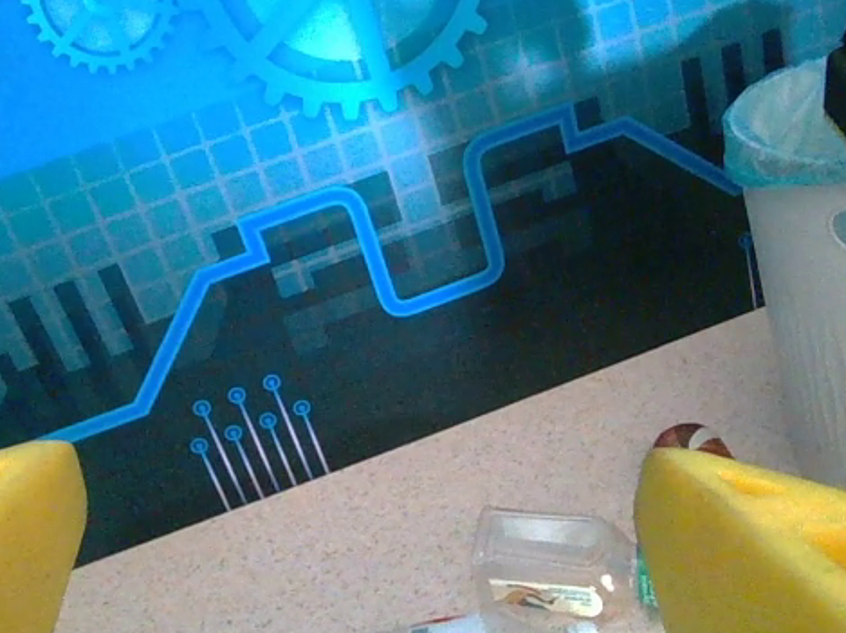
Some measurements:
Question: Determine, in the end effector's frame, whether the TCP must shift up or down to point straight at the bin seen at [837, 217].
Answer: down

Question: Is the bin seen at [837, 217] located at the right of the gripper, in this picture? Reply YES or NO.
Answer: YES

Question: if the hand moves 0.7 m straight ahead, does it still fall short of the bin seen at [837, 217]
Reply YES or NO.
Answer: NO

